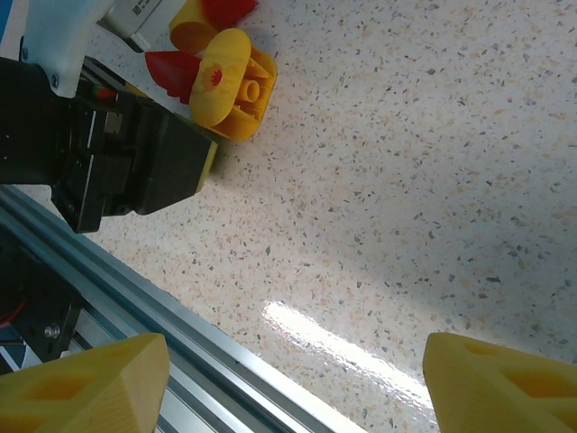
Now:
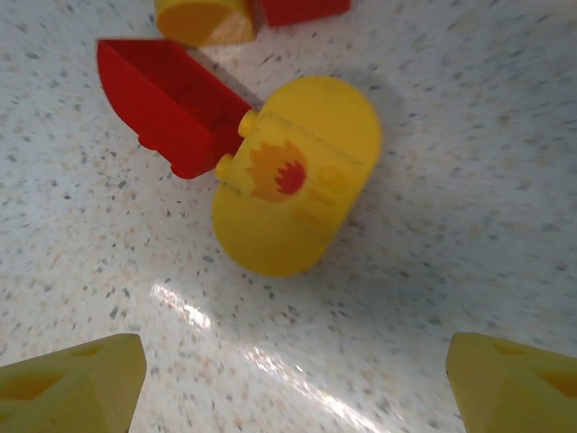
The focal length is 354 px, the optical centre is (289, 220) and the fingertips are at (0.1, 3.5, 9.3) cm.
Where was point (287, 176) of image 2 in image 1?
[215, 77]
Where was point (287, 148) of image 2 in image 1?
[214, 65]
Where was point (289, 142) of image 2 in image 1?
[215, 63]
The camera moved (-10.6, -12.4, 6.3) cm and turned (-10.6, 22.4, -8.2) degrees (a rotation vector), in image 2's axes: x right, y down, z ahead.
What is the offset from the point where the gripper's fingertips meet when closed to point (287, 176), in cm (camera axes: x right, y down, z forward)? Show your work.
Same point in image 1: (215, 77)
Lens distortion: small
Corrected for the turn = (215, 77) rotated by (10.6, -22.4, 8.2) degrees = (64, -67)
Parallax in y = -67 - 176 = -243 px
Pixels from centre = -67 - 220 = -287 px
Depth = (focal length · move down - pixels from centre · move ahead) / parallax = (354 · (-12.4) - (-287) · 6.3) / (-243) = (-4389.6 - (-1808.1)) / (-243) = -2581.5 / (-243) = 10.6 cm
Right of the camera = (x - centre x) · depth / focal length = (287 - 289) · 10.6 / 354 = -0.1 cm
Down from the camera = (y - centre y) · depth / focal length = (176 - 220) · 10.6 / 354 = -1.3 cm
Offset = (right, down, depth) - fingertips = (-0.1, -1.3, 10.6) - (0.1, 3.5, 9.3) = (-0.2, -4.8, 1.3) cm
Between the fingers? no
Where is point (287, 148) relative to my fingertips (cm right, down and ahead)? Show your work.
Same point in image 1: (214, 65)
Lens distortion: small
Corrected for the turn = (214, 65) rotated by (10.6, -22.4, 8.2) degrees = (64, -85)
Parallax in y = -85 - 148 = -233 px
Pixels from centre = -85 - 220 = -305 px
Depth = (focal length · move down - pixels from centre · move ahead) / parallax = (354 · (-12.4) - (-305) · 6.3) / (-233) = (-4389.6 - (-1921.5)) / (-233) = -2468.1 / (-233) = 10.6 cm
Right of the camera = (x - centre x) · depth / focal length = (287 - 289) · 10.6 / 354 = -0.1 cm
Down from the camera = (y - centre y) · depth / focal length = (148 - 220) · 10.6 / 354 = -2.2 cm
Offset = (right, down, depth) - fingertips = (-0.1, -2.2, 10.6) - (0.1, 3.5, 9.3) = (-0.2, -5.7, 1.3) cm
Between the fingers? no
